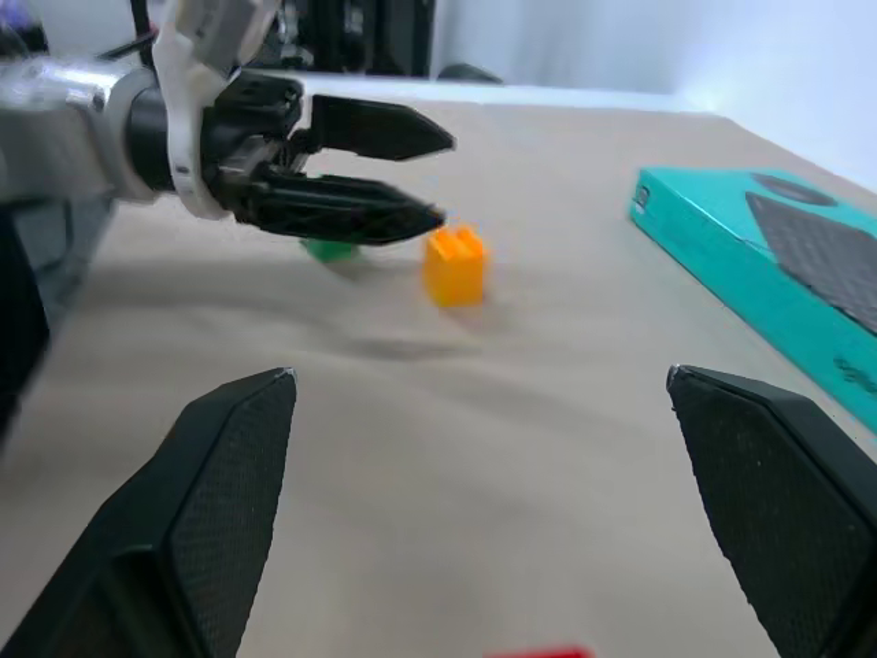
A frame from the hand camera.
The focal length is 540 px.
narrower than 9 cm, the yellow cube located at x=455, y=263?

Yep

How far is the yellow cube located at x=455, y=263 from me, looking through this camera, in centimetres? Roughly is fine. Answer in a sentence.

Along the camera's viewing axis, the yellow cube located at x=455, y=263 is 32 cm out.

